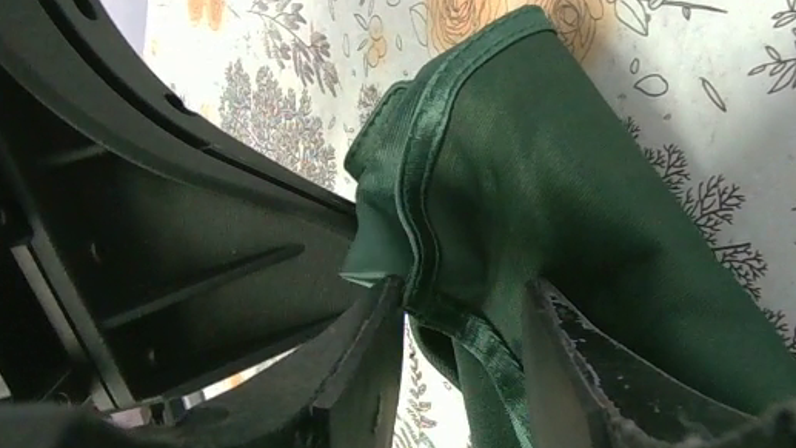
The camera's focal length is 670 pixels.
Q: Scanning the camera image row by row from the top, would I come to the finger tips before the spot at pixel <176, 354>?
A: Yes.
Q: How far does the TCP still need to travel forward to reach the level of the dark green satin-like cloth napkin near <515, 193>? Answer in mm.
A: The remaining forward travel before the fingers are even with the dark green satin-like cloth napkin near <515, 193> is 10 mm.
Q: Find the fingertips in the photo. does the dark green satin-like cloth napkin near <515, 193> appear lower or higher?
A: In the photo, the dark green satin-like cloth napkin near <515, 193> appears higher than the fingertips.
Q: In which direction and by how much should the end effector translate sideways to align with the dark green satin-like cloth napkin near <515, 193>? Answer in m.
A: Taken left-right from the claw, the dark green satin-like cloth napkin near <515, 193> is located 0.01 m to the right.
